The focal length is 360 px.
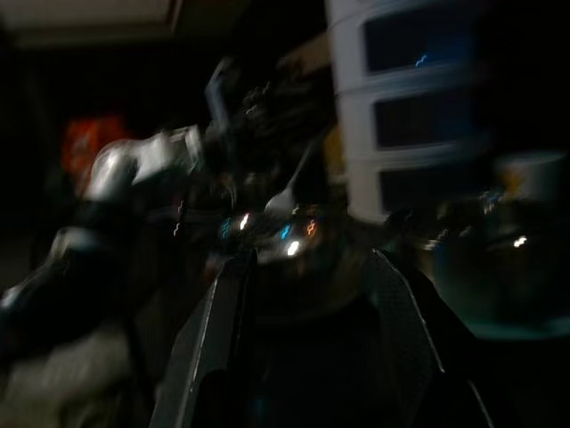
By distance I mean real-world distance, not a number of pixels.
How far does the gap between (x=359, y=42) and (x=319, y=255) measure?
344 mm

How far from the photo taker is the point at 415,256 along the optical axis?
331 millimetres

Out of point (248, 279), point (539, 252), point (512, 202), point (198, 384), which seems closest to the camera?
point (198, 384)

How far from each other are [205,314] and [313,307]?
29.4cm

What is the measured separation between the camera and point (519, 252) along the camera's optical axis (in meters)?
0.284

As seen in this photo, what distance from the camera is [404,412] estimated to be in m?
0.074

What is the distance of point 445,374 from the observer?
0.213 ft

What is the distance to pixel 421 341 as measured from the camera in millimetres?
73

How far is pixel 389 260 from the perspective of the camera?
9.7cm

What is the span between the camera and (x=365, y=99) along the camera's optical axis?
21.39 inches

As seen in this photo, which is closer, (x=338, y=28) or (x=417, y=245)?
(x=417, y=245)

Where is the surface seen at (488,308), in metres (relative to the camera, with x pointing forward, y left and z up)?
(0.290, -0.164, -0.082)

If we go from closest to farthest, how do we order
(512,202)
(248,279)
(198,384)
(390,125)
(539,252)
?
(198,384), (248,279), (539,252), (512,202), (390,125)

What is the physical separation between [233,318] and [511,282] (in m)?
0.286

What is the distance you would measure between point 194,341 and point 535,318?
0.308 m

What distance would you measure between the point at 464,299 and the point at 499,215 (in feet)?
0.438

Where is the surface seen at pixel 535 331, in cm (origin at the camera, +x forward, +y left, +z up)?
(27.5, -19.2, -9.5)

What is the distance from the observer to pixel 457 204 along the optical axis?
0.403 m

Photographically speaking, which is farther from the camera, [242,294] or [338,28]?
[338,28]

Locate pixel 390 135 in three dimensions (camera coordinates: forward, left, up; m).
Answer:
(0.539, -0.157, 0.107)

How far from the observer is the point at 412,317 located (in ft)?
0.256

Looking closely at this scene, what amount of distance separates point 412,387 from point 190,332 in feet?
0.151

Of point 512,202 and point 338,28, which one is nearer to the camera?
point 512,202
